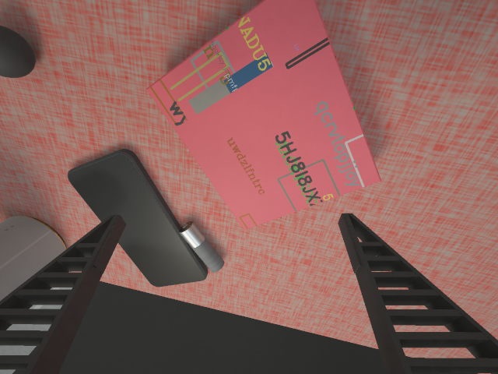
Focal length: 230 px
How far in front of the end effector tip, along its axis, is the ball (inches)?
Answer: 3.6in.
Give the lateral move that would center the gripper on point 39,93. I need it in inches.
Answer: 5.6in to the left.
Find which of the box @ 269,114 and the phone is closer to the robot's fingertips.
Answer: The box.
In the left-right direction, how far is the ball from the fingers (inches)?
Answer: 5.1in to the left.
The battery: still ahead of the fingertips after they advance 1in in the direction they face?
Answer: Yes.
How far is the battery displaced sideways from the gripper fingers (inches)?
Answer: 1.3in to the left.
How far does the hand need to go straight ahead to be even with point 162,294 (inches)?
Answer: 1.7in.
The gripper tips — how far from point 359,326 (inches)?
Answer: 8.9in.
